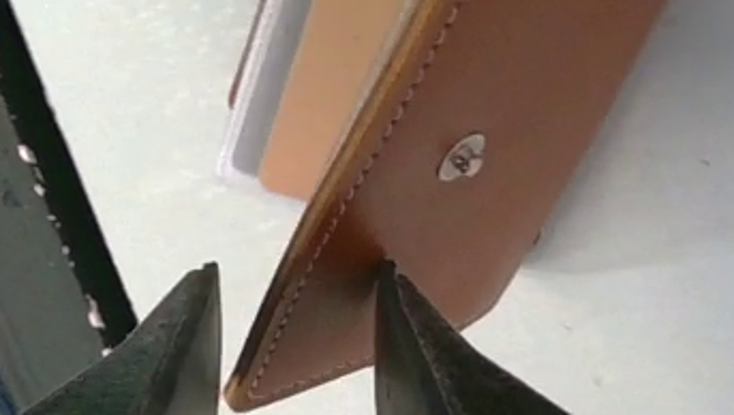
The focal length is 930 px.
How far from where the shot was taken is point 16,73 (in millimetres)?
256

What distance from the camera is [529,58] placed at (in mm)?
142

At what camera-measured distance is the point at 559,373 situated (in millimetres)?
215

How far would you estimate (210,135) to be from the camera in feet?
0.765

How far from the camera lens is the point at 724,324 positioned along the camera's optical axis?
0.637 feet

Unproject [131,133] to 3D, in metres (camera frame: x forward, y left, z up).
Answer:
(0.244, 0.064, 0.020)

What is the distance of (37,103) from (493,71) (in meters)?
0.166

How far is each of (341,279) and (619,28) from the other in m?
0.065

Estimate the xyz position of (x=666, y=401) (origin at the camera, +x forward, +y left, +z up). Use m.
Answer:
(0.207, -0.065, -0.042)

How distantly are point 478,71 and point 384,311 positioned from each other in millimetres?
37

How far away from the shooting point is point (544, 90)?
154mm

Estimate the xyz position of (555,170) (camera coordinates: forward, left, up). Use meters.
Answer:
(0.178, -0.035, 0.007)

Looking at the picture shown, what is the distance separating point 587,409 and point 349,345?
81 mm

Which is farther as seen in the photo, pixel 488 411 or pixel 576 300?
pixel 576 300

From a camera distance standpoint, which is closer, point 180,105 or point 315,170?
point 315,170

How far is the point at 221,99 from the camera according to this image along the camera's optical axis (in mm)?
227

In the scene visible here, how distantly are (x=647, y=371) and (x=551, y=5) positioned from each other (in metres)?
0.101

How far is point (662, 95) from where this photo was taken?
0.595 feet

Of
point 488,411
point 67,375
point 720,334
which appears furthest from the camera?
point 67,375

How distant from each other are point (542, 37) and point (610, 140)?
0.179 feet

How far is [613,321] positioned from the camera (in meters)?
0.205

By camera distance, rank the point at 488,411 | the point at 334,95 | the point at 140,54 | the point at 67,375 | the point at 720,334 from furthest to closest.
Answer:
the point at 67,375 → the point at 140,54 → the point at 720,334 → the point at 334,95 → the point at 488,411
